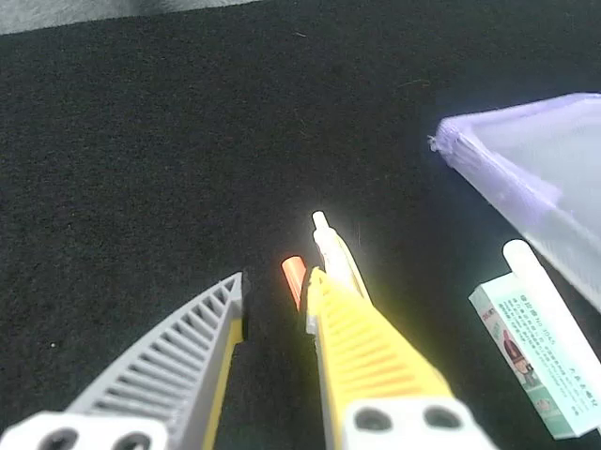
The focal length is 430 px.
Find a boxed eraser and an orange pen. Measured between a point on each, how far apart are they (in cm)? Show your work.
Boxed eraser: pixel (527, 352), depth ≈ 16.1 cm
Orange pen: pixel (293, 274), depth ≈ 18.6 cm
Offset in the image plane ≈ 9.2 cm
Depth offset = 18.6 - 16.1 = 2.5 cm
Distance = sqrt(offset in the image plane^2 + depth offset^2) = sqrt(9.2^2 + 2.5^2) = 9.5 cm
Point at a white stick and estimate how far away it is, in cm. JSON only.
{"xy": [549, 301], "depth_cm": 17.1}
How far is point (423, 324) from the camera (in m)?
0.182
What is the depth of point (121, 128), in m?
0.238
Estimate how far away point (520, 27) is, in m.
0.287
